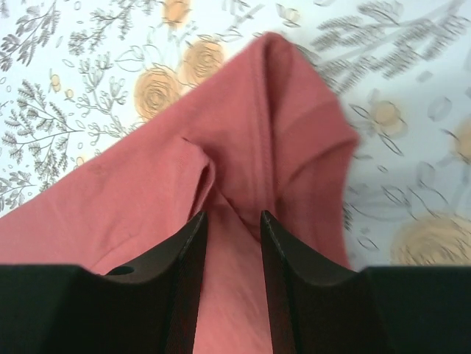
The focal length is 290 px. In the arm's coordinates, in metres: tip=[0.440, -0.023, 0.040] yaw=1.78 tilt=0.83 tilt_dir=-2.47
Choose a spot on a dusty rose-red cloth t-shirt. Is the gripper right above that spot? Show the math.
Dusty rose-red cloth t-shirt: at (259, 139)
Where the gripper would land: (247, 209)
Error right in the picture ≈ 0.007 m
Error up in the picture ≈ 0.039 m
Picture right, in the arm's axes = (cos(yaw), sin(yaw)) = (cos(1.78), sin(1.78)) = (-0.208, 0.978)
Picture up, in the arm's axes = (-sin(yaw), cos(yaw)) = (-0.978, -0.208)
Move = error right * picture right + error up * picture up = 0.007 * (-0.208, 0.978) + 0.039 * (-0.978, -0.208) = (-0.040, -0.001) m
Goal = tip + move = (0.440, -0.023) + (-0.040, -0.001) = (0.400, -0.024) m
Length of the move = sqrt((-0.040)^2 + (-0.001)^2) = 0.040 m
Lined up (within 0.02 m)? 0.040 >= 0.02, so no
